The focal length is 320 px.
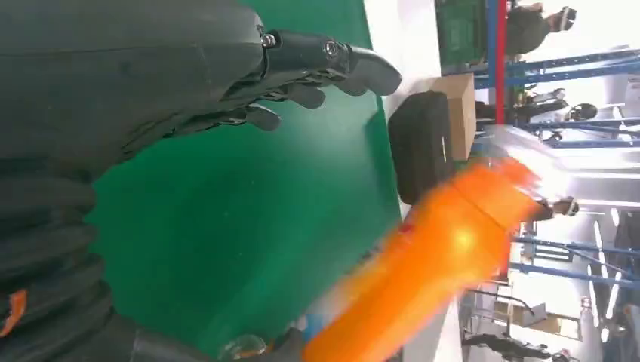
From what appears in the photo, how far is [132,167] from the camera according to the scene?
0.28m

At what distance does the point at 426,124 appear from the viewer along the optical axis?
2.309ft
